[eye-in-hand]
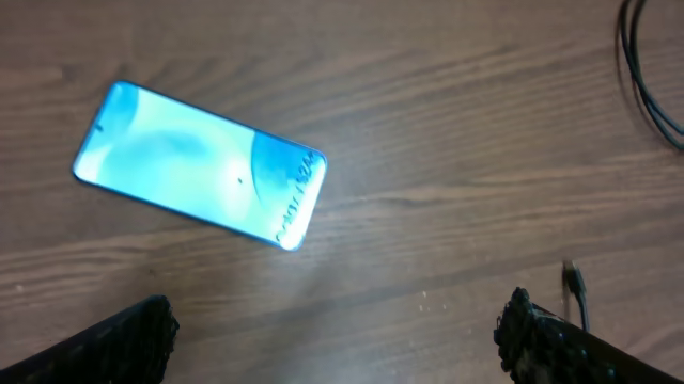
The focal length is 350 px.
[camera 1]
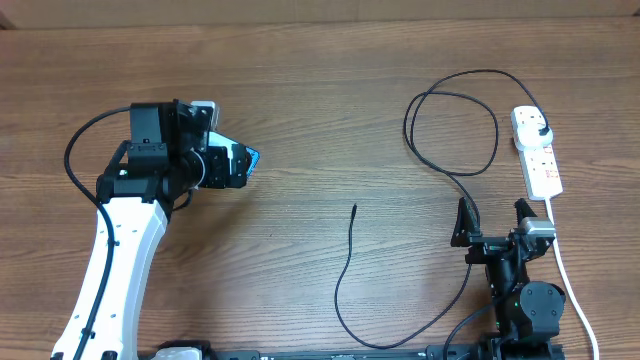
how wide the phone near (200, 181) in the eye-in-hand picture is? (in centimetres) 7.2 cm
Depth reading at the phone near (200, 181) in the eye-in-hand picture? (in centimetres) 23.9 cm
